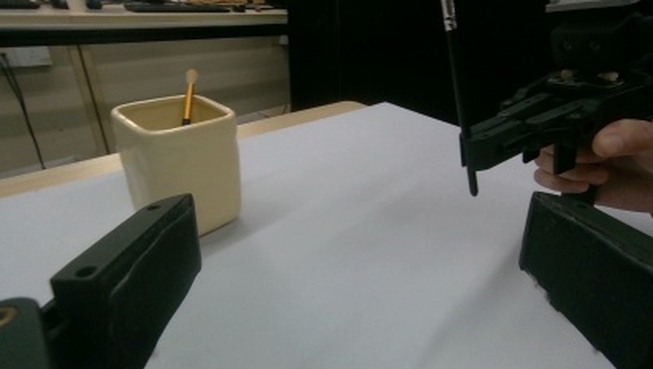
Input: Who's closer to the camera, the spot at (167,146) or the spot at (351,15)?
Output: The spot at (167,146)
Input: Who's closer to the camera, the spot at (246,258) or the spot at (476,353)?
Output: The spot at (476,353)
Input: Who's closer to the camera, the spot at (84,64) or the spot at (225,116)?
Output: The spot at (225,116)
Input: I want to know how far the spot at (16,27) is from the camera. Round it.
Output: 82 cm
Input: Please give distance of the spot at (84,64) from the spot at (476,353). Round it.
Output: 149 cm
